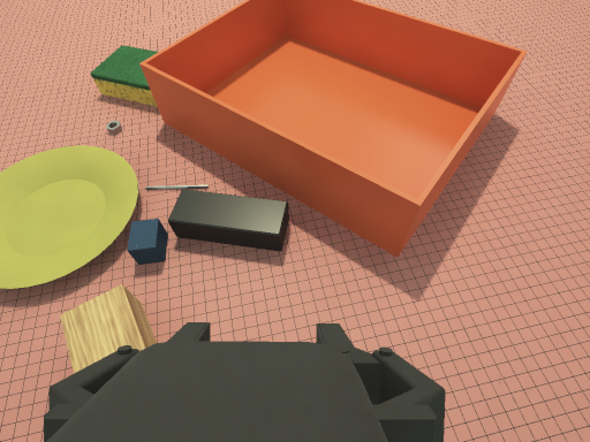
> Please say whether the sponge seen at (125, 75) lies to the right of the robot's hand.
no
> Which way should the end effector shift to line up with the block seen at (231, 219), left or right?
left
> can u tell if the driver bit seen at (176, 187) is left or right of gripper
left
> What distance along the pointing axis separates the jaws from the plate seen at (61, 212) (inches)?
6 inches
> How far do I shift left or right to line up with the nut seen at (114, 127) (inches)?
6 inches left
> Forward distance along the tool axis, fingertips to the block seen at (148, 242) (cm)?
11 centimetres
